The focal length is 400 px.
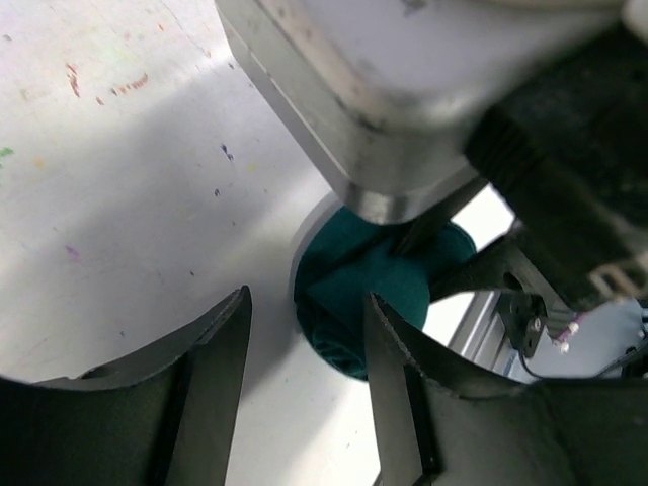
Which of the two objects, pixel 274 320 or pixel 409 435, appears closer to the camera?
pixel 409 435

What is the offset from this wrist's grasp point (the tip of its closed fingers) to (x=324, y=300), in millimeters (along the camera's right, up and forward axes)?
(7, -4, 11)

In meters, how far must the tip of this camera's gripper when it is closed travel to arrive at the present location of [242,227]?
0.036

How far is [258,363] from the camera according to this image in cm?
16.1

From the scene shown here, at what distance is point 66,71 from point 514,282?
148mm

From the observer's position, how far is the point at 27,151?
10.9 cm

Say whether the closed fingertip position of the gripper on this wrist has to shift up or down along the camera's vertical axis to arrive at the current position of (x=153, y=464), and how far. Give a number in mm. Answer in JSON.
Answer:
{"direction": "down", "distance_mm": 20}

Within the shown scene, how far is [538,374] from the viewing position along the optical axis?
0.361 meters

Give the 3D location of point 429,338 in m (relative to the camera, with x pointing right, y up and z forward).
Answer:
(0.025, -0.022, 0.094)

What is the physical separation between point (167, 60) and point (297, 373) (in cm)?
13.3

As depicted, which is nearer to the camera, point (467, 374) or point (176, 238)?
point (467, 374)

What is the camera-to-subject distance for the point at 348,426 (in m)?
0.198

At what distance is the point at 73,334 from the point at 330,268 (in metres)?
0.096

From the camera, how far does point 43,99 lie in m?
0.111

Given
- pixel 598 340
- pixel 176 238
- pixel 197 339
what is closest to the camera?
pixel 197 339

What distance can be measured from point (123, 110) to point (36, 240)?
47 millimetres

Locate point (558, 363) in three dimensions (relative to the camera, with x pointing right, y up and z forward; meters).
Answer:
(0.242, -0.122, 0.403)

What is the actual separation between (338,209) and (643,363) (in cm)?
65.8

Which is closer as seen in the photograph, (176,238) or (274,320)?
(176,238)

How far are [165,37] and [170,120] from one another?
2.8cm

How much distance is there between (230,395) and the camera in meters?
0.113

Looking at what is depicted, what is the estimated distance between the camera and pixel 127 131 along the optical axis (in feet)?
0.413

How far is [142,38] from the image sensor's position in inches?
5.04

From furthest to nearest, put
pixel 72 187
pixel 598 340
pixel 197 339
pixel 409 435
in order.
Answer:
pixel 598 340 → pixel 72 187 → pixel 197 339 → pixel 409 435

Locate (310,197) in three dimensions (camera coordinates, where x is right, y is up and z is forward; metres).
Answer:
(-0.005, 0.021, 0.178)

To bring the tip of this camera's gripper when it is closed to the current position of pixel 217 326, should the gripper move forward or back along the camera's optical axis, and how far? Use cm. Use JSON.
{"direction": "back", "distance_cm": 5.0}

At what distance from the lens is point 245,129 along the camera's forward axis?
0.508ft
